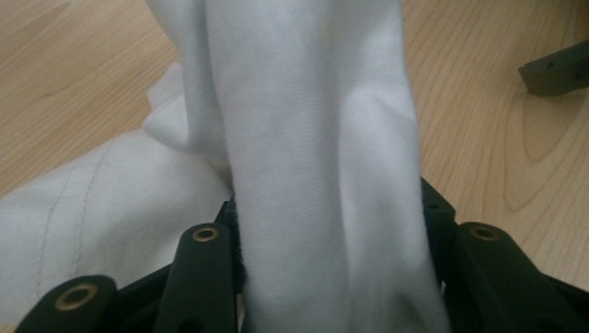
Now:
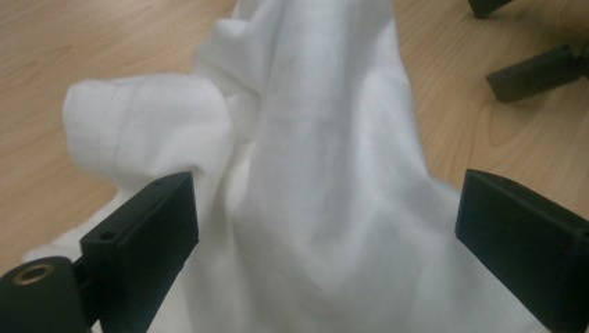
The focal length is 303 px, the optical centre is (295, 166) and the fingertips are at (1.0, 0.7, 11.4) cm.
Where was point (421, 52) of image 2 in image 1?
[427, 33]
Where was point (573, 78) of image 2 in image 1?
out of view
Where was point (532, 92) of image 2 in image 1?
[580, 87]
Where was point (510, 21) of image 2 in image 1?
out of view
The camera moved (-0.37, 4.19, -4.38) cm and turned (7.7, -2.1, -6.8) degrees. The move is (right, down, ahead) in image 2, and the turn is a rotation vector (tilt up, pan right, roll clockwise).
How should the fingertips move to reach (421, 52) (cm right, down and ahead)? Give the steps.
Same point in image 1: (427, 33)
Lens distortion: small
Without the rotation = (427, 33) rotated by (-7.7, 2.1, 6.8) degrees = (446, 94)
Disparity in y = 94 - 52 = 42 px
Pixels from centre = 94 - 166 = -72 px
Depth = (focal length · move down - pixels from centre · move ahead) / disparity = (303 · 4.19 - (-72) · (-4.38)) / 42 = (1269.57 - 315.36) / 42 = 954.21 / 42 = 22.7 cm
Right of the camera ≈ 9.6 cm
Down from the camera ≈ -8.7 cm
From the fingertips = (right, down, depth) - fingertips = (9.6, -8.7, 22.7) - (1.0, 0.7, 11.4) = (8.6, -9.4, 11.3) cm
Between the fingers? no
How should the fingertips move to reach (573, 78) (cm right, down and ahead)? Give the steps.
Same point in image 1: out of view, so can't triangulate
Estimated depth ≈ 16.4 cm
Right of the camera ≈ 15.2 cm
Down from the camera ≈ -4.8 cm
From the fingertips = (right, down, depth) - fingertips = (15.2, -4.8, 16.4) - (1.0, 0.7, 11.4) = (14.2, -5.5, 5.0) cm
Between the fingers? no
